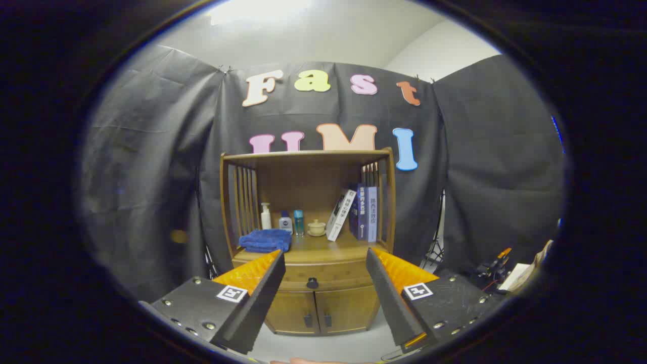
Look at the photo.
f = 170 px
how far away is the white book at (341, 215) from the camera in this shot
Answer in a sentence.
From the viewpoint of this photo, the white book at (341, 215) is 0.673 metres away.

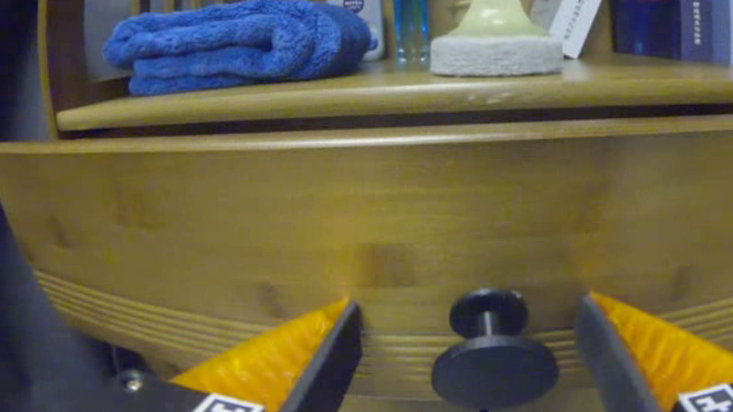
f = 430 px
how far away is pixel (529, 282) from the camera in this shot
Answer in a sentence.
From the viewpoint of this photo, pixel (529, 282) is 0.141 metres away.

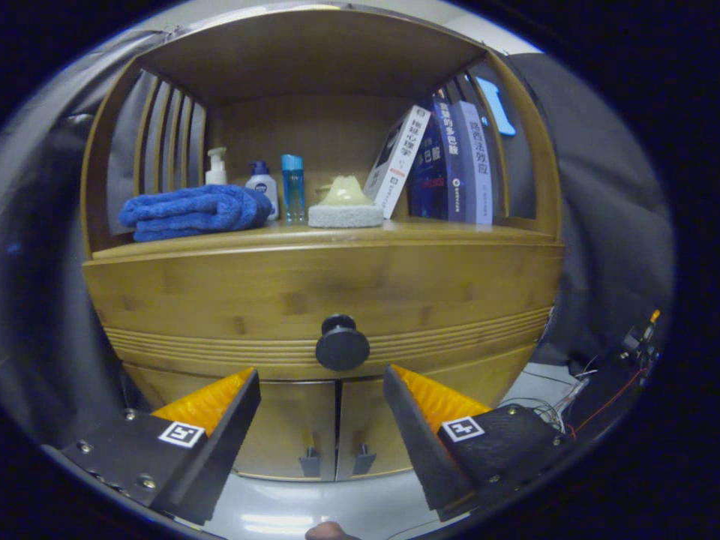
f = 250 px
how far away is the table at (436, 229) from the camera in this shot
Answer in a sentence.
From the viewpoint of this photo, the table at (436, 229) is 0.223 metres away.

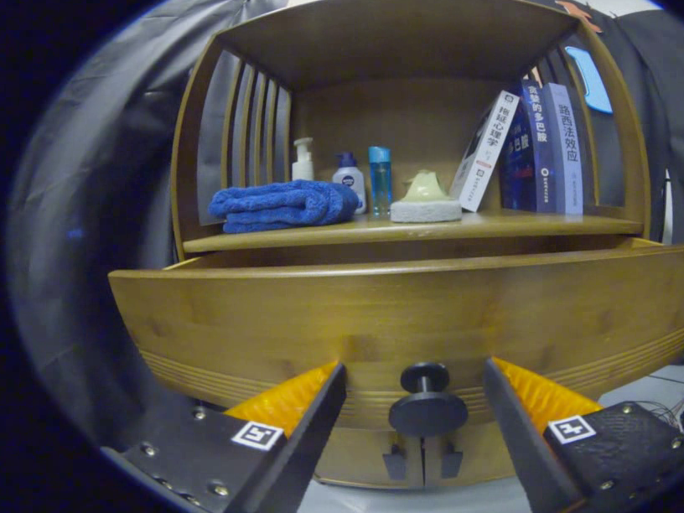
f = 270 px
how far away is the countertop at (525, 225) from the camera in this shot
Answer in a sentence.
From the viewpoint of this photo, the countertop at (525, 225) is 0.206 metres away.

